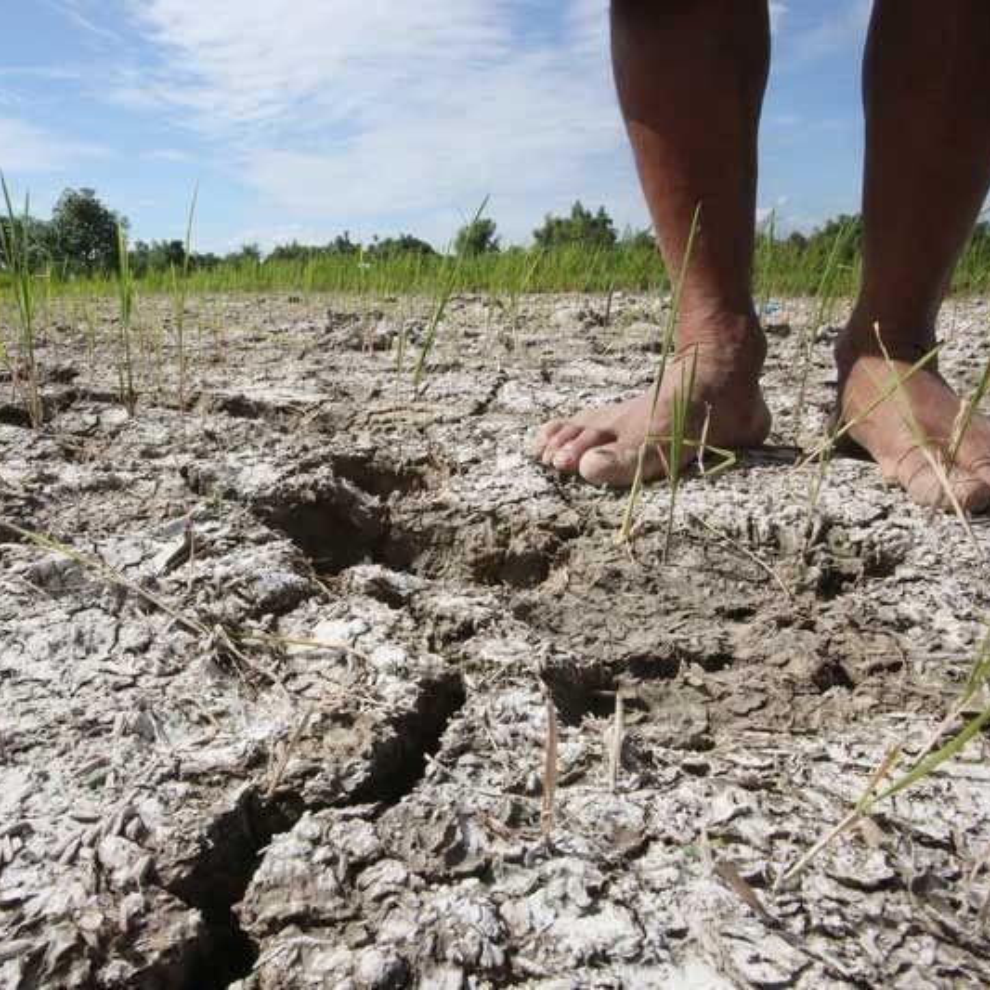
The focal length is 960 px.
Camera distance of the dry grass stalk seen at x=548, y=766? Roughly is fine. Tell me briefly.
Roughly 564 millimetres.

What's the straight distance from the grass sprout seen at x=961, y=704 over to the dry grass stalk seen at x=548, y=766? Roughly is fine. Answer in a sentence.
The distance is about 231 millimetres.

